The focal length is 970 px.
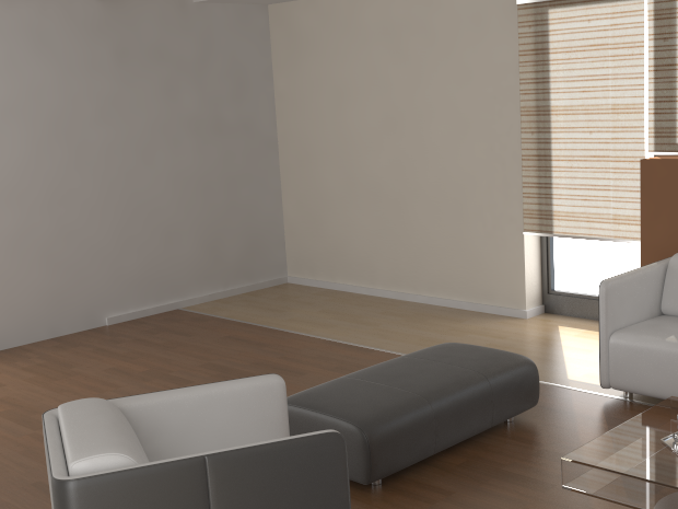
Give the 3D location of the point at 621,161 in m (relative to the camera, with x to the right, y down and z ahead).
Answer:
(1.87, -0.62, 6.35)

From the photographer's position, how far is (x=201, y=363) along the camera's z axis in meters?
6.49

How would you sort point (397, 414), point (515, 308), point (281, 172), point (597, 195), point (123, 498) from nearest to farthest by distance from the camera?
point (123, 498) → point (397, 414) → point (597, 195) → point (515, 308) → point (281, 172)

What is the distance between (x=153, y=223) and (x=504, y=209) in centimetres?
288

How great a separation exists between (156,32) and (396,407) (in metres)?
4.67

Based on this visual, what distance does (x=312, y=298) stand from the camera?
8.32 meters

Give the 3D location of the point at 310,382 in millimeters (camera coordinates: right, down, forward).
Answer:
(-175, 780, 5919)

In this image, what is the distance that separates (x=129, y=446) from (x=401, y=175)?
16.5 feet

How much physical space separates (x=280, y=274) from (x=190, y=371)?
2773 mm

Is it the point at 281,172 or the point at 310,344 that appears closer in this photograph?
the point at 310,344

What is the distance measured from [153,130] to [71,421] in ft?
16.3

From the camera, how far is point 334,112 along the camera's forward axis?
8.27m

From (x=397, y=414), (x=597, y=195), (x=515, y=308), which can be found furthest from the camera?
(x=515, y=308)

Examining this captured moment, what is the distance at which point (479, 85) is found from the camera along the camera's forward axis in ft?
23.4

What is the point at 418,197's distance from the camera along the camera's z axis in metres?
7.73

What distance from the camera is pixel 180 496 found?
300 centimetres

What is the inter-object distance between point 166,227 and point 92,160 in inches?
33.8

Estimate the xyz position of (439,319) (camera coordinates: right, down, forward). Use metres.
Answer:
(0.76, 0.49, 7.29)

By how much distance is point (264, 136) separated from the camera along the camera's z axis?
8.75 meters

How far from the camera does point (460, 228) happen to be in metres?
7.46

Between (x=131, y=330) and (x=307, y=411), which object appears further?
(x=131, y=330)

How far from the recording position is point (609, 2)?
6230 millimetres

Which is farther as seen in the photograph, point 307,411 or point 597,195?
point 597,195
